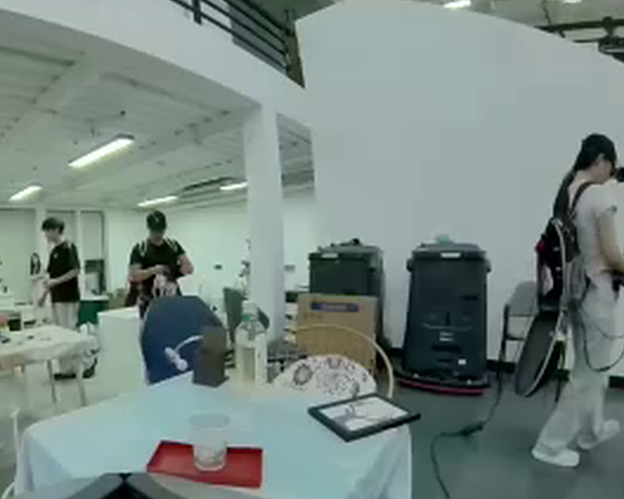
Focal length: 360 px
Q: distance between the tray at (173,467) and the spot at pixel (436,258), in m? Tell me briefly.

Roughly 2.54 m.

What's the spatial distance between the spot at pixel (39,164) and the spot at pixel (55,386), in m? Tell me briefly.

Around 3.18 m, point to point.

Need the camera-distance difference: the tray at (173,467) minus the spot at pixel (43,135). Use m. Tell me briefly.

Close to -2.65 m.

